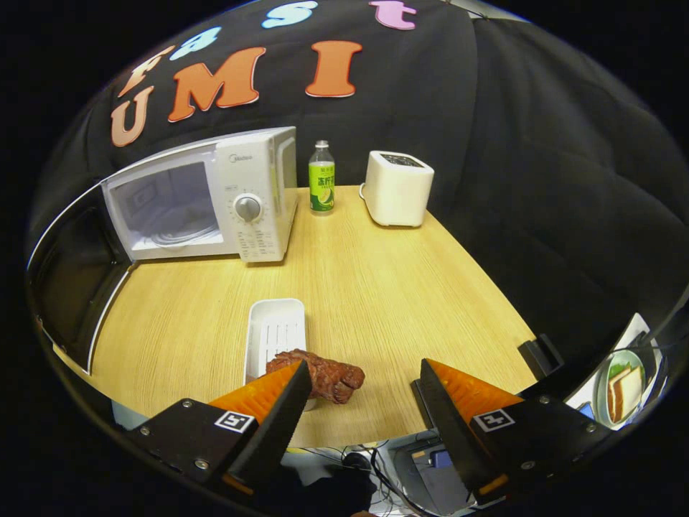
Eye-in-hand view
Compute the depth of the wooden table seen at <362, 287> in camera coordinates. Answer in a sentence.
From the look of it, the wooden table seen at <362, 287> is 326 mm from the camera.
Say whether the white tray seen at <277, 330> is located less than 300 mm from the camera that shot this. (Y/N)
Y
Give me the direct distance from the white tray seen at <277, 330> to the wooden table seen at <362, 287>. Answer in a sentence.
From the white tray seen at <277, 330> to the wooden table seen at <362, 287> it is 139 mm.
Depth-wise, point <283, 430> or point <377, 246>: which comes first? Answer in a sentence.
Depth-wise, of point <283, 430> and point <377, 246>, the nearer is point <283, 430>.
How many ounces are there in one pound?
16 ounces
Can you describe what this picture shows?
A gripper reaches over a wooden table holding a microwave with its door open, a drink bottle, a white appliance and a white tray with a piece of brown meat-like food, with colorful letters on a black curtain behind.
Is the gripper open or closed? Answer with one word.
Open
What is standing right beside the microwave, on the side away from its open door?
A bottle with a green label is standing next to the microwave.
